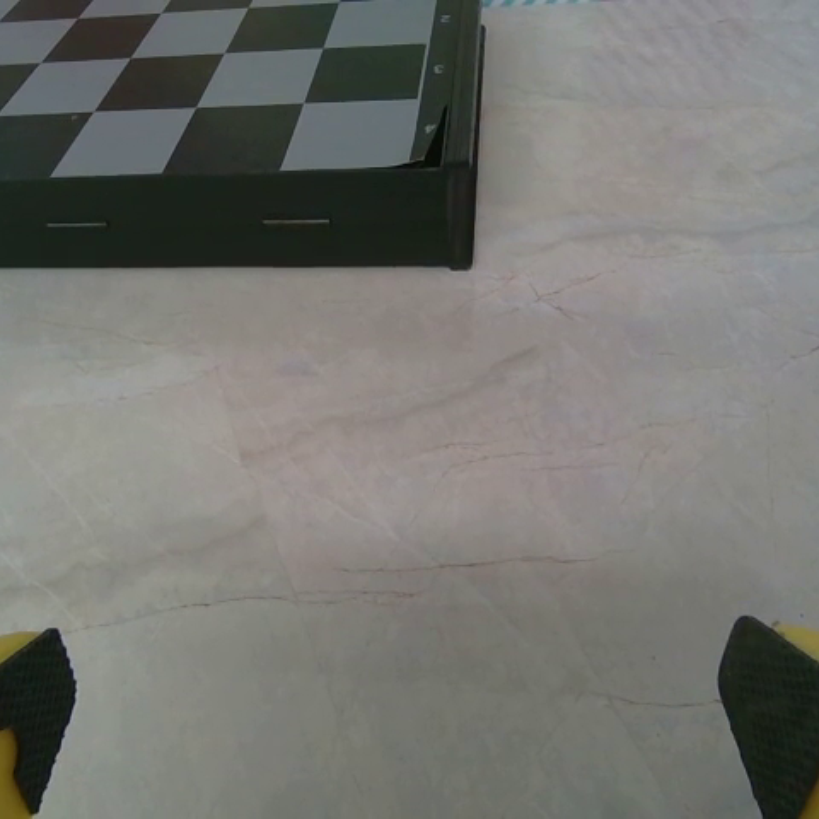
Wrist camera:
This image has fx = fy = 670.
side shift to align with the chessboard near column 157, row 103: 8.6 centimeters left
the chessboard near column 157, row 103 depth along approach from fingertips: 19.9 centimeters
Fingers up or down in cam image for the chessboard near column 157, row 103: Up
